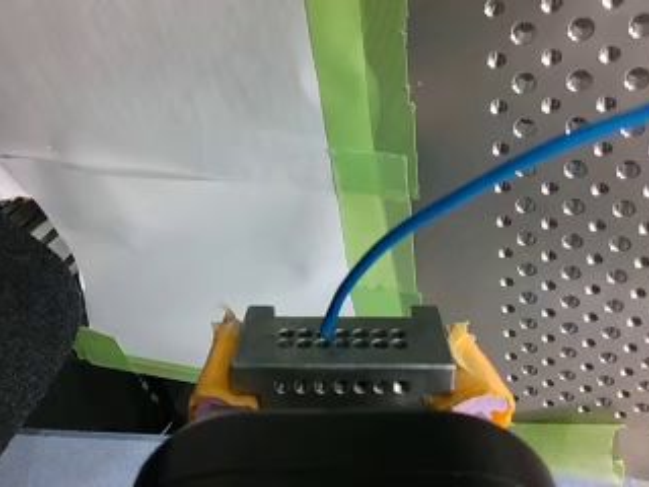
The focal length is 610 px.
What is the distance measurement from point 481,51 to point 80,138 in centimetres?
26.2

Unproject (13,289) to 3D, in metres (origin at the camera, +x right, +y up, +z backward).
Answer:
(-0.239, -0.035, -0.473)

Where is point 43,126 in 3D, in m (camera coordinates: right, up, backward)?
(-0.180, 0.075, -0.398)

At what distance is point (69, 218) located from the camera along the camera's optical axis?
1.506 feet

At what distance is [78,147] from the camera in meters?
0.396

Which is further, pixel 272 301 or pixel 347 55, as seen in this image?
pixel 272 301

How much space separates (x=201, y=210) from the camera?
37.8 cm

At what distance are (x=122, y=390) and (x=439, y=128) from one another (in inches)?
30.98

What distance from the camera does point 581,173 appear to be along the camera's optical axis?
26.3 cm

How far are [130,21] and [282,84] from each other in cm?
8.5

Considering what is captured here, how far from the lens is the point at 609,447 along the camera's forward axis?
0.364m

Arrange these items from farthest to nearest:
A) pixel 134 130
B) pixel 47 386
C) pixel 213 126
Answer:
pixel 47 386
pixel 134 130
pixel 213 126

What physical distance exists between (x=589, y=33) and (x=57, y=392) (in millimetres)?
830

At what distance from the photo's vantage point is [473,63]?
0.806 ft

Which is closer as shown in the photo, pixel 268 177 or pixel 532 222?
pixel 532 222

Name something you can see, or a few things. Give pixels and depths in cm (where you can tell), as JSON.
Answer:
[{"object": "blue cable", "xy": [510, 167]}, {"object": "green tape", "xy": [370, 153], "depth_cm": 29.3}]

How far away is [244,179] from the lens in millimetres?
343

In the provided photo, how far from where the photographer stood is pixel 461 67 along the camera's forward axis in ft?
0.816
